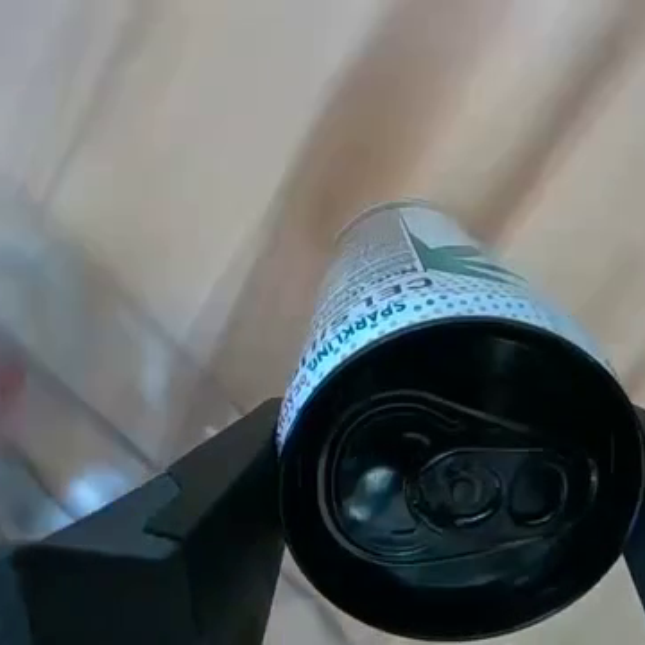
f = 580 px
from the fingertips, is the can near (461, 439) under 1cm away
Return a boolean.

False

